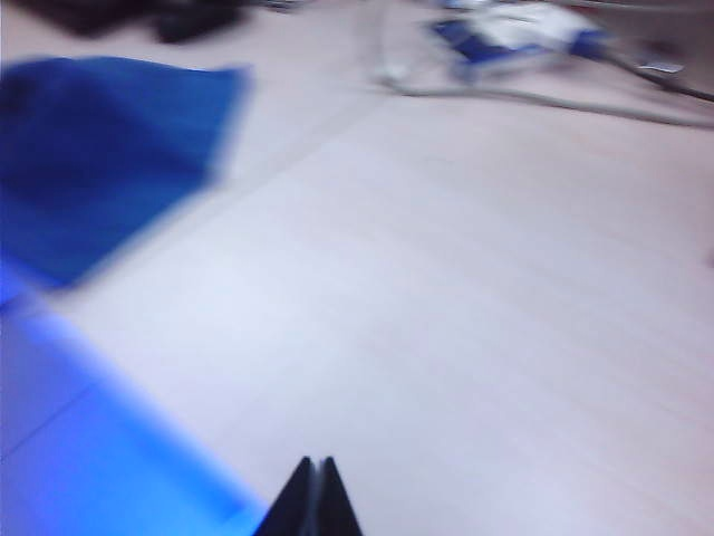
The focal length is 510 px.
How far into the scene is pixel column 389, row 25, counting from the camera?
59.9 centimeters.
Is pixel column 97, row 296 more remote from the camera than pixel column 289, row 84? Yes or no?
No.
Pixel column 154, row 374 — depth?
29.1 centimeters.
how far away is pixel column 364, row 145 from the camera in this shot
45.0 centimeters.
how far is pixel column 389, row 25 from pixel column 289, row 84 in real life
17.6 centimeters.
